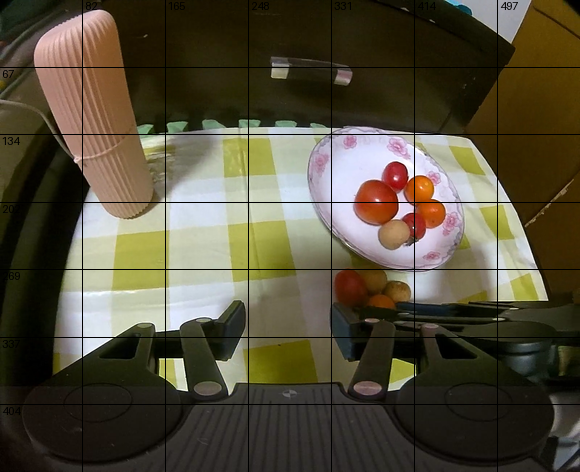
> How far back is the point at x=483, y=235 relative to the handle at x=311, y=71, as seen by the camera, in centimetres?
4.6
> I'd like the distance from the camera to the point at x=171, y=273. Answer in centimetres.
22.1
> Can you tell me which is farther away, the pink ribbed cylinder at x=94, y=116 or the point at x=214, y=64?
point at x=214, y=64
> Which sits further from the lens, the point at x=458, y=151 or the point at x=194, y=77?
point at x=458, y=151
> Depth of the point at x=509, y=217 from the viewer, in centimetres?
31.5
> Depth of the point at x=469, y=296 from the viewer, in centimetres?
25.7
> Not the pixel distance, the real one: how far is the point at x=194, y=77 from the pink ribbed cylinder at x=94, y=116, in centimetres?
16.7
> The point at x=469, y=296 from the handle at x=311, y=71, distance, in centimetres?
30.9
